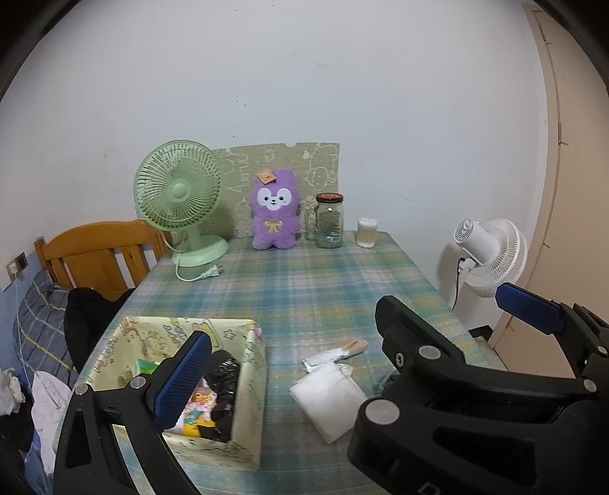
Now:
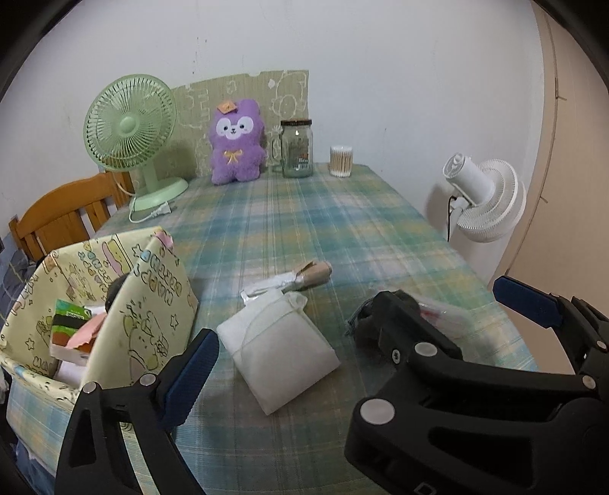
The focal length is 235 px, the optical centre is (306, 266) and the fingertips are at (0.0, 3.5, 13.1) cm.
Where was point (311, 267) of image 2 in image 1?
[354, 344]
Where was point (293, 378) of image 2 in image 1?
[346, 420]
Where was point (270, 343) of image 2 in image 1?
[331, 399]
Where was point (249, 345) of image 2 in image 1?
[317, 401]
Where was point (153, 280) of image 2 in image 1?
[255, 361]
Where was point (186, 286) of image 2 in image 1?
[265, 358]
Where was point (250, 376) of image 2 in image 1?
[318, 421]
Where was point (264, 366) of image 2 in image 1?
[327, 414]
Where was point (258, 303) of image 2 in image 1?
[320, 372]
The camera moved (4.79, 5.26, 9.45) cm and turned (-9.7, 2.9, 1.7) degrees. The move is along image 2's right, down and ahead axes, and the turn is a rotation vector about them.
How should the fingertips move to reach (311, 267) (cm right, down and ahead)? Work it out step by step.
In image 1: (354, 344)
Lens distortion: too large to triangulate
Depth by eye ≈ 23.6 cm
Right of the camera = (x − centre x) × depth ÷ focal length = (311 − 306) × 23.6 ÷ 235 = 0.5 cm
Down from the camera = (y − centre y) × depth ÷ focal length = (267 − 266) × 23.6 ÷ 235 = 0.1 cm
Offset = (right, down, depth) − fingertips = (0.5, 0.1, 23.6) − (0.0, 3.5, 13.1) = (0.5, -3.4, 10.5) cm
Between the fingers? no
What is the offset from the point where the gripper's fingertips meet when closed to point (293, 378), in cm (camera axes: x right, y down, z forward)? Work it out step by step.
In image 1: (346, 420)
Lens distortion: too large to triangulate
Depth by eye ≈ 16.1 cm
Right of the camera ≈ -1.0 cm
Down from the camera ≈ 8.3 cm
Offset = (right, down, depth) − fingertips = (-1.0, 8.3, 16.1) − (0.0, 3.5, 13.1) = (-1.0, 4.8, 3.0) cm
Between the fingers? no
